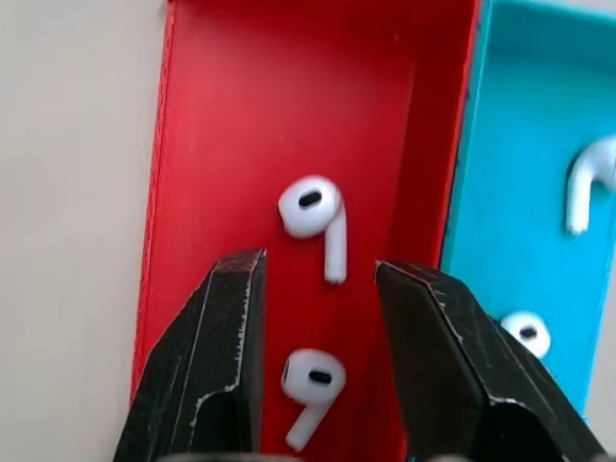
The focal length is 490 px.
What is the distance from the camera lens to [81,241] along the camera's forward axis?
11.6 cm

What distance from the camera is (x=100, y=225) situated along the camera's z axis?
0.117m

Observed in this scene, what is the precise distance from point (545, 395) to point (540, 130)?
0.088 metres

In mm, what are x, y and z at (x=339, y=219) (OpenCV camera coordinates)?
(8, -3, 125)

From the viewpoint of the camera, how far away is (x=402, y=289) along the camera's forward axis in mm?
85

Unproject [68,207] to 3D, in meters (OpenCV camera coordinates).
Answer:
(-0.058, -0.006, 0.115)

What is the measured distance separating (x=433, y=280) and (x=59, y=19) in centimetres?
10.3

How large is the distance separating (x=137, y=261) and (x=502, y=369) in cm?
8.8

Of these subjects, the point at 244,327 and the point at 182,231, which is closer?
the point at 244,327

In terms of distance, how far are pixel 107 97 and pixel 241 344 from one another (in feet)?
0.261

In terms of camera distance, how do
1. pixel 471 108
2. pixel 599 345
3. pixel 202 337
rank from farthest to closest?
1. pixel 599 345
2. pixel 471 108
3. pixel 202 337

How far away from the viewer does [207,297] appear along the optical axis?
2.89 inches

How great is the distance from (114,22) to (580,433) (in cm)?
12.2

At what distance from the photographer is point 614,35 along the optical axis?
11.6 cm

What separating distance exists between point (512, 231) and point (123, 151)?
0.333ft

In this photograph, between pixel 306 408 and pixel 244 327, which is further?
pixel 306 408

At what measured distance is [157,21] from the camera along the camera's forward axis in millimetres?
117

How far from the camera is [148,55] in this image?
11.7cm

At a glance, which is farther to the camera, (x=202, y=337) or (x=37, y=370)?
(x=37, y=370)

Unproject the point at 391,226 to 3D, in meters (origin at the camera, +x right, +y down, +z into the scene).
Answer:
(0.022, -0.001, 0.132)

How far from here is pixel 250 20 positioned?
120 mm

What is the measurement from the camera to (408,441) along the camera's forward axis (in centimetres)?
7.8

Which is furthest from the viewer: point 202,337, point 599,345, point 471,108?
point 599,345
